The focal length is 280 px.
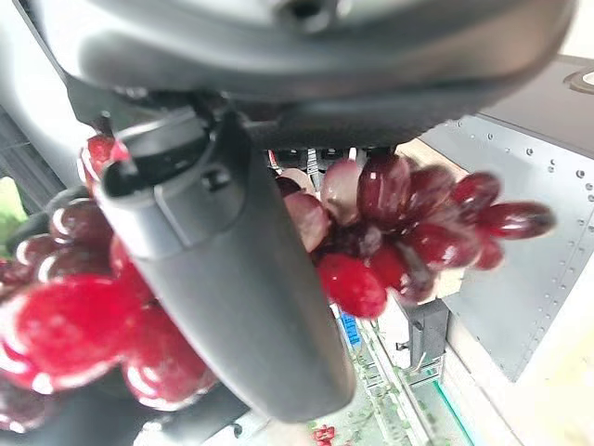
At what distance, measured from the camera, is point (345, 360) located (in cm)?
7.9

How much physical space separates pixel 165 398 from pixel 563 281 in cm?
67.9

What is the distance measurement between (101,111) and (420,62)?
0.195ft

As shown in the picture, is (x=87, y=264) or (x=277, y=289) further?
(x=87, y=264)

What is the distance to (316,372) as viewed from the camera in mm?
66

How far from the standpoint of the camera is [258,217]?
0.05 m

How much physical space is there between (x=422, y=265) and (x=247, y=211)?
6.7cm

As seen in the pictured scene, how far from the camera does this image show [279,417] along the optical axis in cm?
7.1

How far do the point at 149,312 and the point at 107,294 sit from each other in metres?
0.01

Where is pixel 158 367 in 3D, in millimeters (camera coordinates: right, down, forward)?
(-35, 34, 70)

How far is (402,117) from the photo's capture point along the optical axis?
61 mm

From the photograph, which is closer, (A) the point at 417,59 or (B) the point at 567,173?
(A) the point at 417,59

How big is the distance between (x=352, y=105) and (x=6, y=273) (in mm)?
116

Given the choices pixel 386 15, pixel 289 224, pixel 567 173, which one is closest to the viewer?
pixel 386 15

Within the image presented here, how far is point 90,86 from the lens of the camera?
5.2 cm

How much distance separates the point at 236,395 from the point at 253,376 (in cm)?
8.7

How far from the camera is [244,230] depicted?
0.173ft

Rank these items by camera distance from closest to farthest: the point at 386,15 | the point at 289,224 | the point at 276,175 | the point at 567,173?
the point at 386,15, the point at 289,224, the point at 276,175, the point at 567,173

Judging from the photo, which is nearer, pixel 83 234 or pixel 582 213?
pixel 83 234

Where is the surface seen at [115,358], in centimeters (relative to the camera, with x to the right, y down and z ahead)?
(-4.5, 3.1, 6.8)

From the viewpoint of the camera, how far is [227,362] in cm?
6.0

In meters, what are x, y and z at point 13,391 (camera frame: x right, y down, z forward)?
(-0.079, 0.045, 0.076)

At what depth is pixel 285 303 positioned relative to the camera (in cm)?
5.7
